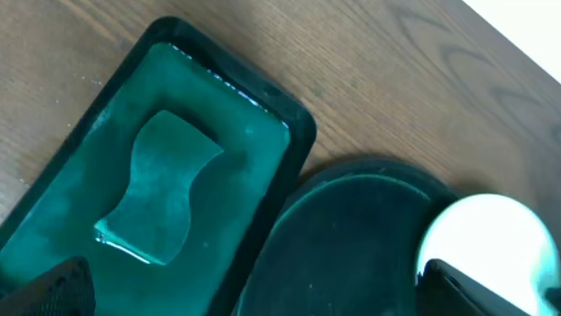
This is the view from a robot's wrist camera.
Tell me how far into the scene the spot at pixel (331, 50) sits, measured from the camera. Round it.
About 49 cm
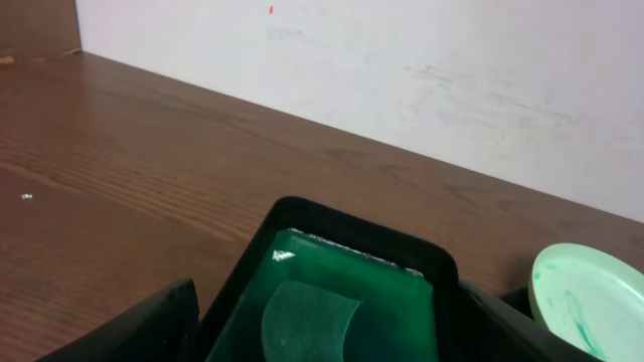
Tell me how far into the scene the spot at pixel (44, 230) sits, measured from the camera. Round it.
About 28 cm
